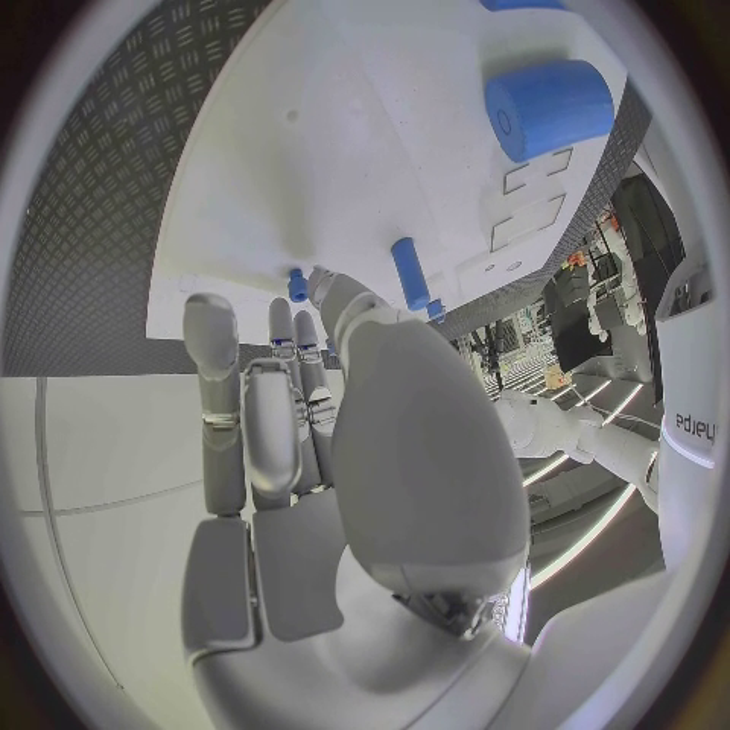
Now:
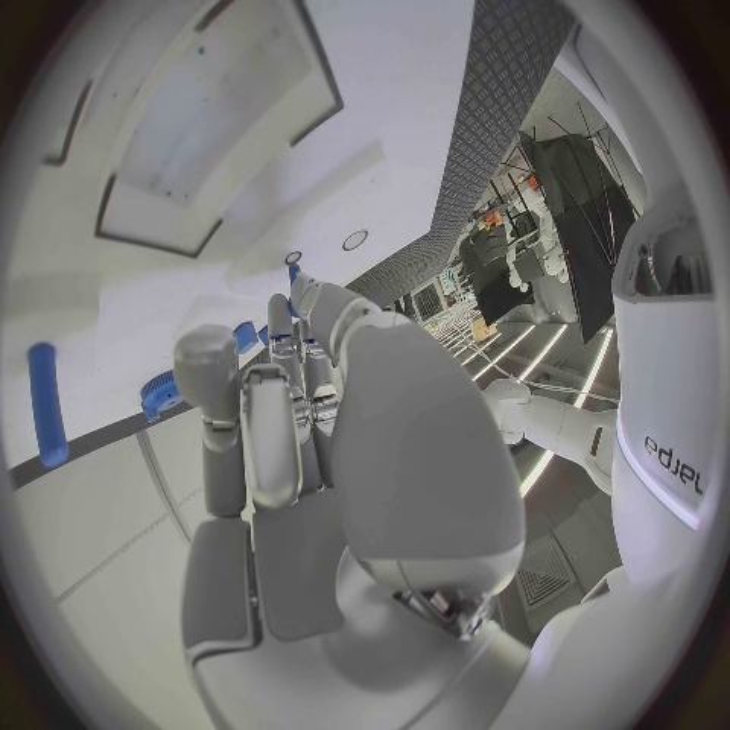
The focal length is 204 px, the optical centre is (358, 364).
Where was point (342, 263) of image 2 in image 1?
[498, 277]
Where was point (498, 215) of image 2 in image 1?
[581, 254]
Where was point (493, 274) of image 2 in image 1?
[573, 317]
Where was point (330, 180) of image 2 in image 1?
[525, 235]
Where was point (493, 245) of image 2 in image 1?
[575, 286]
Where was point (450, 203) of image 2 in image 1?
[558, 250]
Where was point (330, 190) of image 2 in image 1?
[522, 239]
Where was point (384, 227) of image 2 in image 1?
[526, 261]
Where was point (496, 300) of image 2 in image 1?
[572, 347]
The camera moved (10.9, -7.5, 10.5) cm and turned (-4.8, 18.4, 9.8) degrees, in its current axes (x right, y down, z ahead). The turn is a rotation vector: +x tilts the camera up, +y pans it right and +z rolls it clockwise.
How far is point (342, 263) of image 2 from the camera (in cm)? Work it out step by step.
In image 1: (498, 277)
Lens distortion: too large to triangulate
Depth: about 17.8 cm
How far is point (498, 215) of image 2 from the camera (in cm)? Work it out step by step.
In image 1: (581, 254)
Lens distortion: too large to triangulate
Depth: about 125.4 cm
